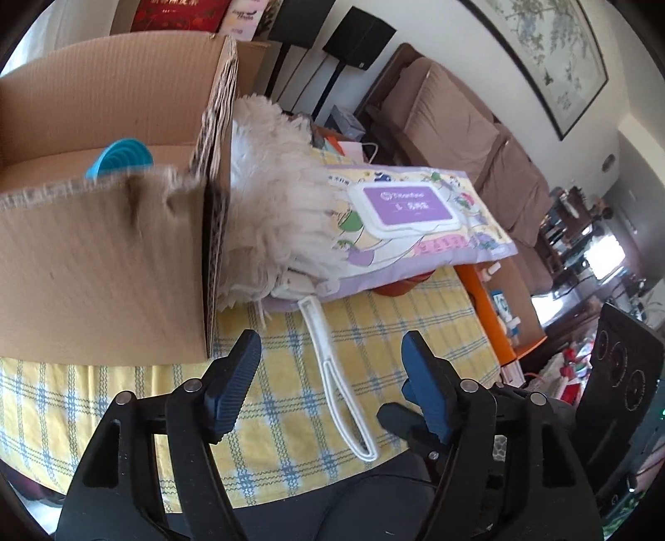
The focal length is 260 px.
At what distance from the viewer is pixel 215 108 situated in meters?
0.060

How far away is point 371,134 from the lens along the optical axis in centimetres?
86.1

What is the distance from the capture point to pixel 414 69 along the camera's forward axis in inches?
30.80

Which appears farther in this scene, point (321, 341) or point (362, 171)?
point (362, 171)

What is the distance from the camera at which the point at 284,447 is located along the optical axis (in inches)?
5.39

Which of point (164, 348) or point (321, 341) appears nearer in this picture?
point (164, 348)

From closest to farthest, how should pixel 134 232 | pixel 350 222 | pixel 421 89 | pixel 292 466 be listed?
1. pixel 134 232
2. pixel 292 466
3. pixel 350 222
4. pixel 421 89

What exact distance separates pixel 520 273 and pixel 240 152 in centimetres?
152.8

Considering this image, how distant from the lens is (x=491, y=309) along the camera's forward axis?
34.7cm

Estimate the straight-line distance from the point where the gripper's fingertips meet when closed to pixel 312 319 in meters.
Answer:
0.048

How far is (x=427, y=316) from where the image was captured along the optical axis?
0.275 metres

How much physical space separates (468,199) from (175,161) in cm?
35.9

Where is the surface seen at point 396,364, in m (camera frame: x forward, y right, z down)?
(0.218, 0.061, 0.088)

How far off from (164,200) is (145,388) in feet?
0.479

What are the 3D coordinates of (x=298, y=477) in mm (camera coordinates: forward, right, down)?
(126, -21, 138)

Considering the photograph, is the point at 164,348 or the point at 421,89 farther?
the point at 421,89

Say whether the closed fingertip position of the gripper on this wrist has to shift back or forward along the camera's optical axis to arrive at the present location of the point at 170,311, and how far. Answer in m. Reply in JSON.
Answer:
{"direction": "back", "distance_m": 0.054}

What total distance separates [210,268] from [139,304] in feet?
0.098

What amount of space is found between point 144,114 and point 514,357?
0.590m

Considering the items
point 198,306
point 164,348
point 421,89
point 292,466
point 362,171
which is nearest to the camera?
point 198,306

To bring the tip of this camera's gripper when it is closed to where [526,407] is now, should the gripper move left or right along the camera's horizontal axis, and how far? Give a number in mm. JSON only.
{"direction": "right", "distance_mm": 70}

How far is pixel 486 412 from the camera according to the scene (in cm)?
5.9

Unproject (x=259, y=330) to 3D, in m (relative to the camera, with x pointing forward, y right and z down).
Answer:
(0.182, -0.052, 0.047)

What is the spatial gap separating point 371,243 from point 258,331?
11.2 centimetres

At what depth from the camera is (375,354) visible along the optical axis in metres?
0.215

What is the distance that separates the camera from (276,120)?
0.662ft

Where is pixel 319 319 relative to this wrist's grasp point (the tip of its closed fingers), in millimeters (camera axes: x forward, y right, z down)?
(45, -7, 1)
